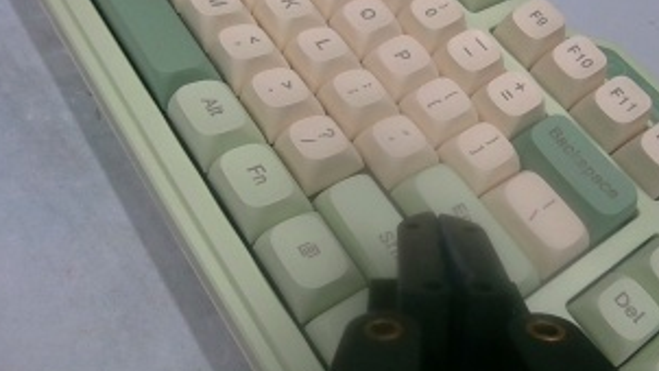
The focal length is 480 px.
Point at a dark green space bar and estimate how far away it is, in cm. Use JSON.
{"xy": [162, 51], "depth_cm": 12.6}
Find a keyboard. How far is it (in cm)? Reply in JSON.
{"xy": [326, 105], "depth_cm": 13.1}
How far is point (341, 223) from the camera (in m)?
0.113
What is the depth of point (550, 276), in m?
0.120
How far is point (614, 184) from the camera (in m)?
0.126
